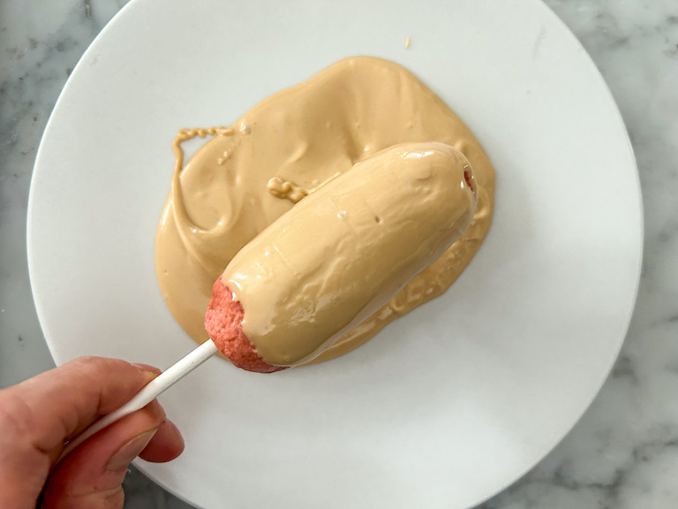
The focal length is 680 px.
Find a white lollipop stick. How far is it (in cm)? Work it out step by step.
Pixel: (146, 392)
Endpoints: (56, 461), (214, 345)
Size in the image = sqrt((214 - 56)^2 + (461 - 345)^2) = 196 px
Actual size: about 6.3 cm
Depth = focal length * actual size / size in the image = 680 * 6.3 / 196 = 21.9 cm
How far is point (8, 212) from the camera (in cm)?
29.6
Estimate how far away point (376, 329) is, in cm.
27.0
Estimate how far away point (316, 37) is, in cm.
26.7
